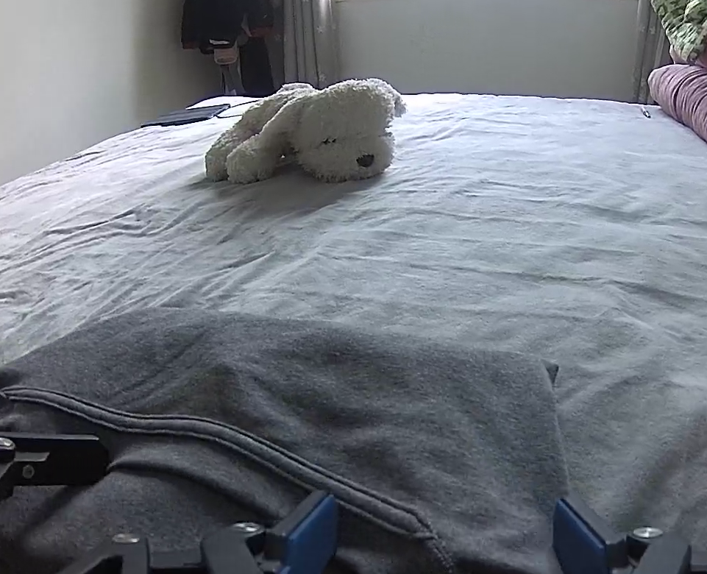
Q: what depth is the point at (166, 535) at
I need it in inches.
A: 5.9 inches, roughly.
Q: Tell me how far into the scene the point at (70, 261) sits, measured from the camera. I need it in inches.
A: The depth is 19.2 inches.
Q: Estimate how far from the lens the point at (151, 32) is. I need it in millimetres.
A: That's 2215 millimetres.
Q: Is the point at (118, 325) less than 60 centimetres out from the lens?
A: yes
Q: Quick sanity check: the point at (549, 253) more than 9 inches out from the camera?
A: yes
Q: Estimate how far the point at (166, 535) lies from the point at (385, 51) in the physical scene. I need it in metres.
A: Looks like 2.662 metres.
